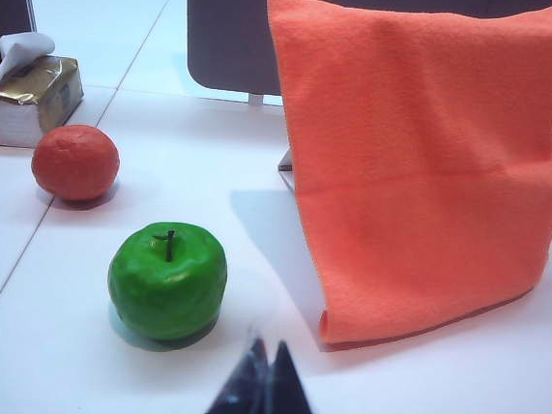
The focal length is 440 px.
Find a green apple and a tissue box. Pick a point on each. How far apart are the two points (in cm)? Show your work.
Green apple: at (168, 281), depth ~ 28.5 cm
Tissue box: at (35, 97), depth ~ 47.1 cm
Gap across the image ~ 25.6 cm
Depth gap = 47.1 - 28.5 = 18.6 cm
Straight-line distance = sqrt(gap across the image**2 + depth gap**2) = sqrt(25.6**2 + 18.6**2) = 31.6 cm
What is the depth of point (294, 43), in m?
0.303
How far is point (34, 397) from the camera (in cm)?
27.2
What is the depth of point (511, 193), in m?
0.369
